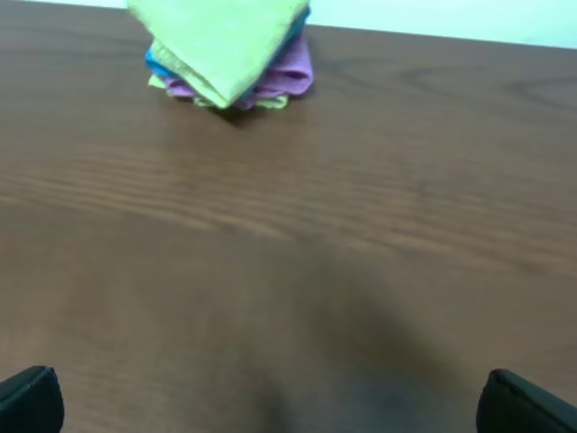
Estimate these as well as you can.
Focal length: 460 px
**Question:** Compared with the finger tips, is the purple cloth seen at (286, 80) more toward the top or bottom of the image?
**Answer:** Top.

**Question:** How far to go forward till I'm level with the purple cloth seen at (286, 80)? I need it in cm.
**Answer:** 39.1 cm.

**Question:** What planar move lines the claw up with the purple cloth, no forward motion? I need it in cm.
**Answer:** Right 1.9 cm / up 0.9 cm.

